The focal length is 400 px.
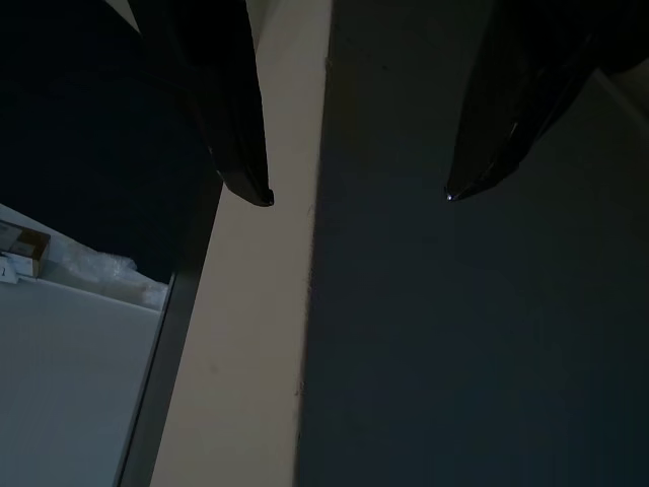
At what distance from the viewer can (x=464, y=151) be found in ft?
0.34

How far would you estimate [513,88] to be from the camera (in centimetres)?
7.6

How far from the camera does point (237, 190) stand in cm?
9.7

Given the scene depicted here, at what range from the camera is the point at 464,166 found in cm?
10.3

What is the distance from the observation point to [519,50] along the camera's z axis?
2.89 inches
